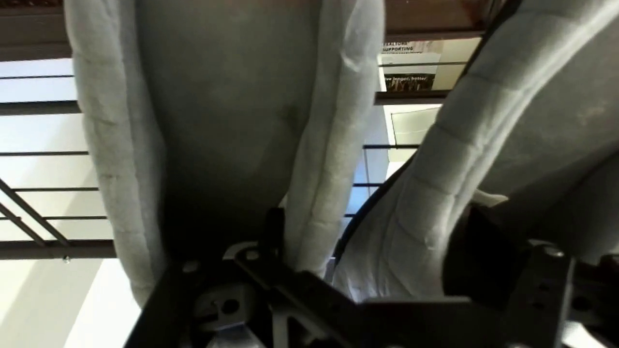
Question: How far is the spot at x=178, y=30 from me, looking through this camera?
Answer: ~10.9 cm.

